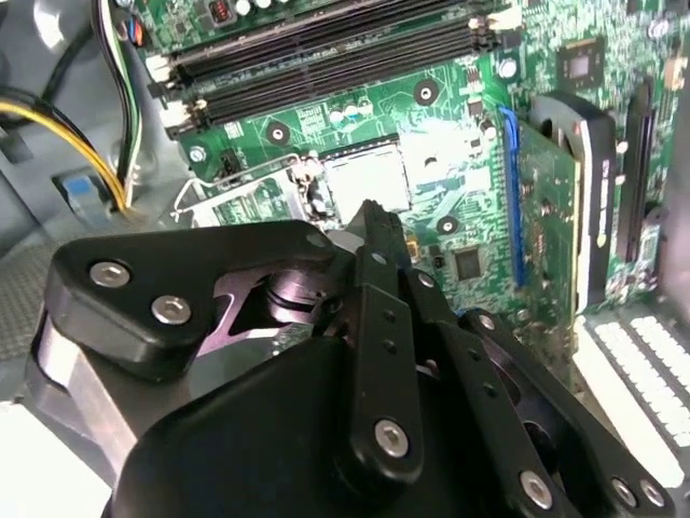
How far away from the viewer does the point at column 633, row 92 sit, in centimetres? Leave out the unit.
20.4
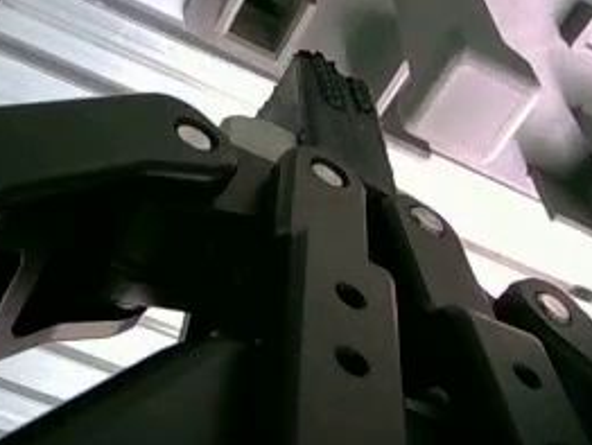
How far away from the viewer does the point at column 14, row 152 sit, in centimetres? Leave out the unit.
9.5
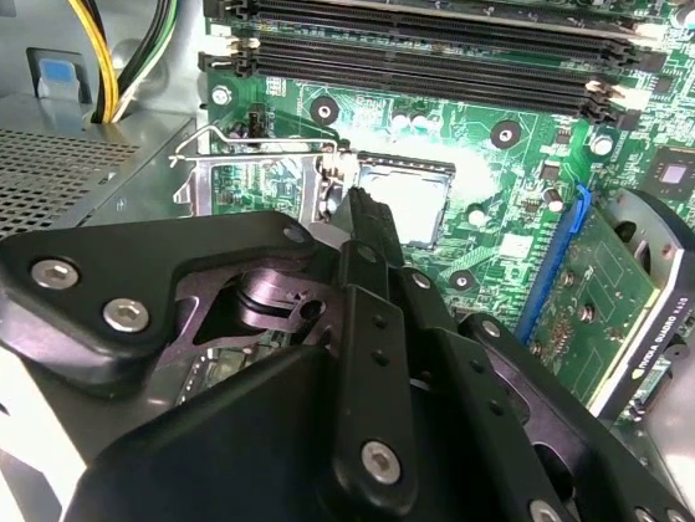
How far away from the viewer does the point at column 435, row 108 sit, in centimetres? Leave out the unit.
20.1
